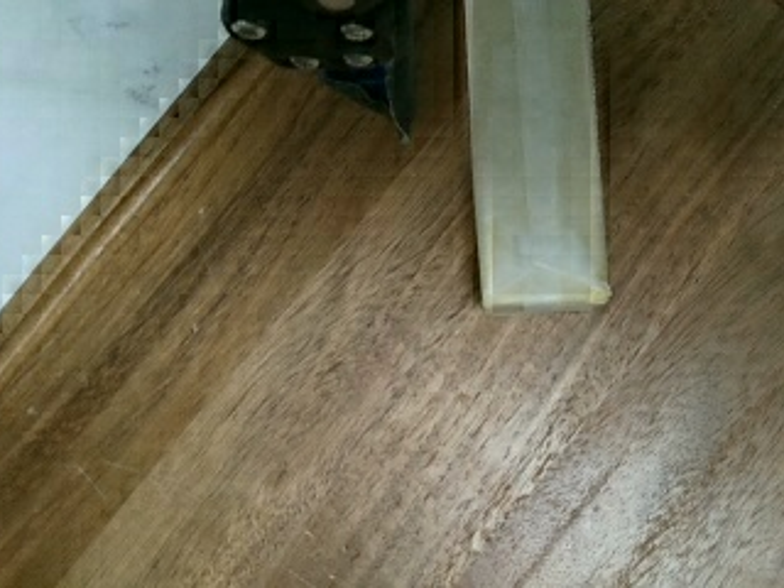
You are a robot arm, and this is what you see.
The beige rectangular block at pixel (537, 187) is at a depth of 0.193 meters.
